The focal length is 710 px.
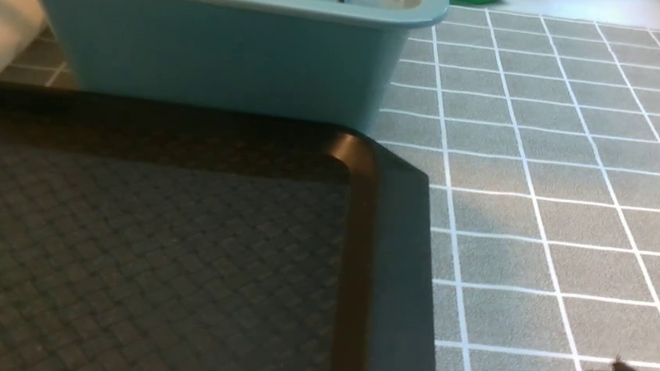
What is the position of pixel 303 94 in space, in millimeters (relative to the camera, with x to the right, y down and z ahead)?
(-15, -53, 422)

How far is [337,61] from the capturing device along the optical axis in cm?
39.8

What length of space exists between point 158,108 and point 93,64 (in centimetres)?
4.1

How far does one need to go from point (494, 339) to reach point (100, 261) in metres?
0.183

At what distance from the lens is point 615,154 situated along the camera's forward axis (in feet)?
1.548

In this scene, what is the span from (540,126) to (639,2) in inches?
14.18

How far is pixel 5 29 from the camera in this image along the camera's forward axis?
1.593 ft

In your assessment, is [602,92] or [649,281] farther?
[602,92]

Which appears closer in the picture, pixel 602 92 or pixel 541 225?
pixel 541 225

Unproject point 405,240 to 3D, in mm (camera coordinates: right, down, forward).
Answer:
(33, 24, 315)

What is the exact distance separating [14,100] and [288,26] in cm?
17.2

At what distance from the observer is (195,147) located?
42.1 cm

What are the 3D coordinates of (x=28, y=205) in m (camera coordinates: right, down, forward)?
(-0.146, 0.010, 0.365)

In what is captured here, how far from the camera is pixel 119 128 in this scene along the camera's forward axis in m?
0.431

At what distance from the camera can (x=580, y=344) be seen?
0.318 m

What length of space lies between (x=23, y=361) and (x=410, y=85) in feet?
1.096

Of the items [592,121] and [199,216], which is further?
[592,121]

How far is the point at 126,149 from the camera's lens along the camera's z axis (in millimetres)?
414

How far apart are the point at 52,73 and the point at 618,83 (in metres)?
0.423

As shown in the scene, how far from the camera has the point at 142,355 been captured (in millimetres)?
288

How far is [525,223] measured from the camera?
39.6cm
